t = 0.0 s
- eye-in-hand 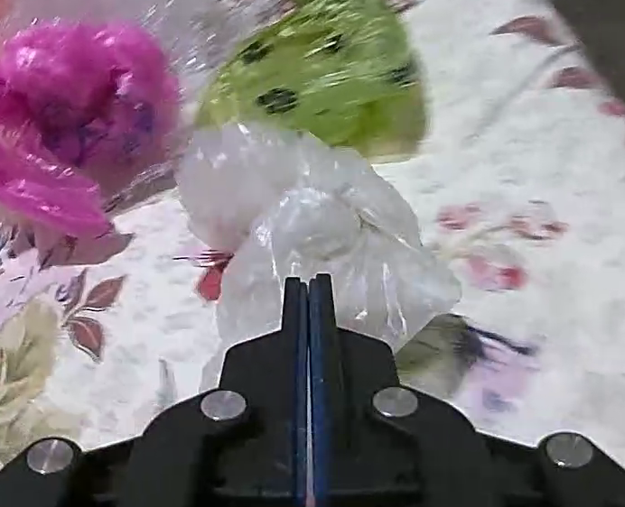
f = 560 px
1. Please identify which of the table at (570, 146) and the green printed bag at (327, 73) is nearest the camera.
the table
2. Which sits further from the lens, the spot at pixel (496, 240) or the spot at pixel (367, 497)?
the spot at pixel (496, 240)
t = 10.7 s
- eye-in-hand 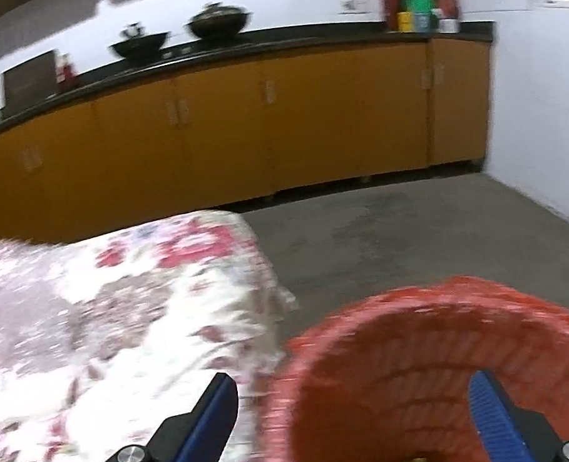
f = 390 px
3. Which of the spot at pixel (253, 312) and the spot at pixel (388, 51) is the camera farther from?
the spot at pixel (388, 51)
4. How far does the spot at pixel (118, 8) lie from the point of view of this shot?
approx. 177.5cm
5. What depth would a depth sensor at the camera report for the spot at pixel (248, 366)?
approx. 30.3cm
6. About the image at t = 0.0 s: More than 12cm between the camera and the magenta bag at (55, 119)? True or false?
true
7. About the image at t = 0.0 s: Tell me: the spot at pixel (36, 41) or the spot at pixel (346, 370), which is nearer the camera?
the spot at pixel (346, 370)
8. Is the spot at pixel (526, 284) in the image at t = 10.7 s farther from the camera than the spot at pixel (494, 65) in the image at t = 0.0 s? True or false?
true
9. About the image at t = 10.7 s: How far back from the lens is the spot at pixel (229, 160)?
approx. 171.7cm
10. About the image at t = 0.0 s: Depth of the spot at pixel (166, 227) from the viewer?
approx. 21.5cm
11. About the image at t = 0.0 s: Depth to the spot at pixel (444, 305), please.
approx. 14.3cm
